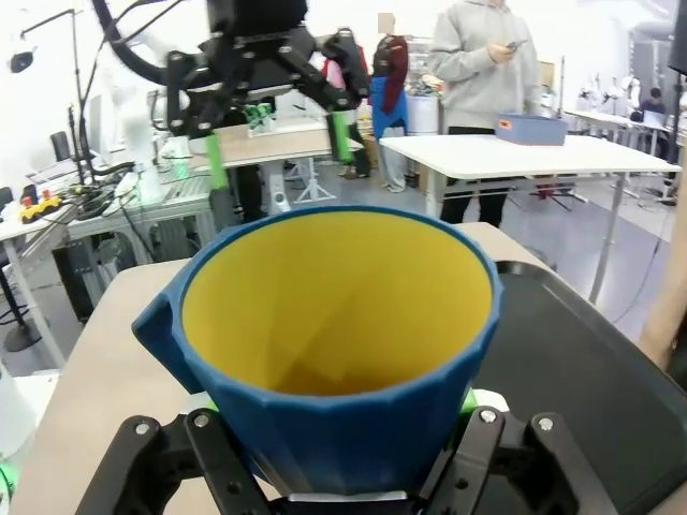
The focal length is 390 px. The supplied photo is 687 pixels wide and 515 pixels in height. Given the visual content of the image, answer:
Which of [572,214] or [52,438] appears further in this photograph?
[572,214]

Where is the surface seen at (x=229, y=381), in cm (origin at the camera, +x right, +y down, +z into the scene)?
(-2.2, 2.1, 6.9)

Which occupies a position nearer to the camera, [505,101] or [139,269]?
[139,269]

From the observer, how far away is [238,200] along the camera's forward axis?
8.853ft

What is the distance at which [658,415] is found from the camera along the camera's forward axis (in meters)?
0.23

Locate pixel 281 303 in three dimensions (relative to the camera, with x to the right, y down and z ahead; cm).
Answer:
(-2.1, 1.2, 13.2)

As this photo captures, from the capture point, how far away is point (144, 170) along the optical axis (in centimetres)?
129.8

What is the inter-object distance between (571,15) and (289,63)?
5.59 meters

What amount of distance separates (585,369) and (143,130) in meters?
1.48

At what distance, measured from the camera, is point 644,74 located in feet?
12.45

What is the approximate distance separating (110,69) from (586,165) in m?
1.71

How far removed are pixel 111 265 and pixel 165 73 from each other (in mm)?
1734

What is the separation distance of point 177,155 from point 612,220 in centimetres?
239.6

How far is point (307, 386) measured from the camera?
0.15 meters

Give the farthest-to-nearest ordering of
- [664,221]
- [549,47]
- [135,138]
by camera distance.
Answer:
[549,47], [664,221], [135,138]

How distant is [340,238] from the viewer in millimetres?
128

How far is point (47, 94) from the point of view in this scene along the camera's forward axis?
2831 millimetres

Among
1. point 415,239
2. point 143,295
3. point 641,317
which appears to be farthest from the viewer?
point 641,317

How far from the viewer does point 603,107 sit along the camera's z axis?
434.0 cm

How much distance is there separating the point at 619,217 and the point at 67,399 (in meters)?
3.90

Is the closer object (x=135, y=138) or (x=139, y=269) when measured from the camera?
(x=139, y=269)

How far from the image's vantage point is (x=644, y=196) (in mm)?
3479

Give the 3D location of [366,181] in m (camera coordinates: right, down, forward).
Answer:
(0.226, -0.867, 3.846)
